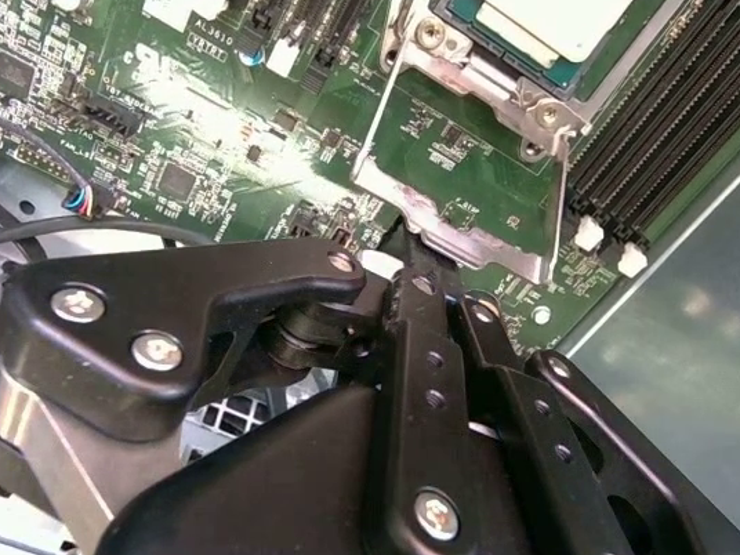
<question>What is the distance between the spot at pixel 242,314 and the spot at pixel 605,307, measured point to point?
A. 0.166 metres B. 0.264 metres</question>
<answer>A</answer>
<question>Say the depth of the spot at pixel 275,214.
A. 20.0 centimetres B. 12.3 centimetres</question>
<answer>A</answer>
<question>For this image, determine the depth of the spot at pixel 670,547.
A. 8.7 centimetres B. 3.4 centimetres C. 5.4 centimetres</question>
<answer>A</answer>
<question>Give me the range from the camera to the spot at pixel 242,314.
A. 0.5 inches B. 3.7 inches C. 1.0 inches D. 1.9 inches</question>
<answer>B</answer>
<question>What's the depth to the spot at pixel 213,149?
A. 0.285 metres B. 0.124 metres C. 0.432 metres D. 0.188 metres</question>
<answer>D</answer>
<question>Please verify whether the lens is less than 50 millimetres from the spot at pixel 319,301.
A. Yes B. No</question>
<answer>B</answer>
